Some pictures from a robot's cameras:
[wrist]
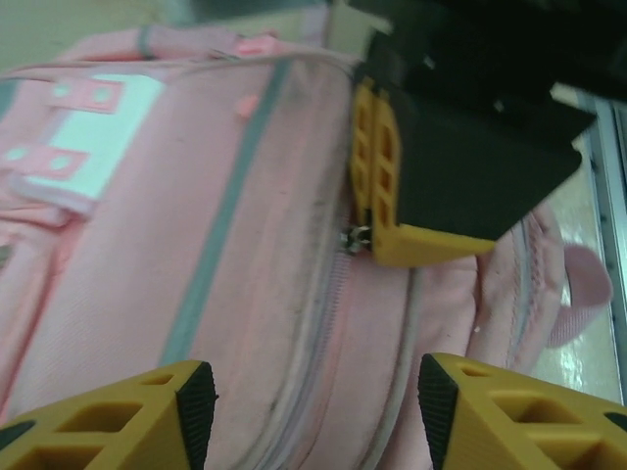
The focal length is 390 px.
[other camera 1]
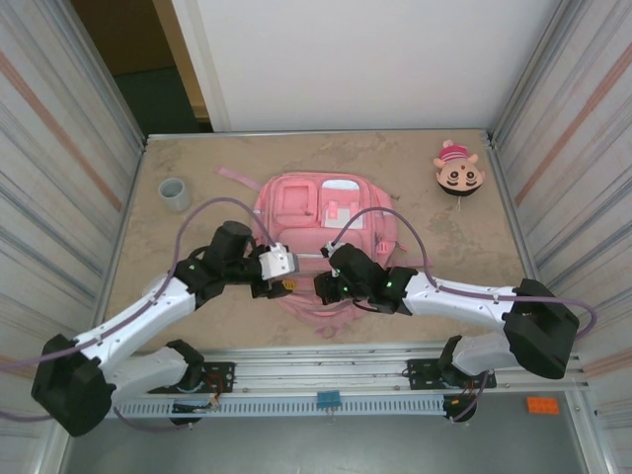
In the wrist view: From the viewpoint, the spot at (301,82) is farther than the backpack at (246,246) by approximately 3.1 cm.
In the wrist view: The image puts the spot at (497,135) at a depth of 9.8 cm.
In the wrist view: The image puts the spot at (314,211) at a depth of 16.6 cm.
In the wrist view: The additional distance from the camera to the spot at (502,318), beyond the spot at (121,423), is 9.9 cm.
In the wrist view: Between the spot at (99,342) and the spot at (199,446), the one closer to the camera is the spot at (199,446).
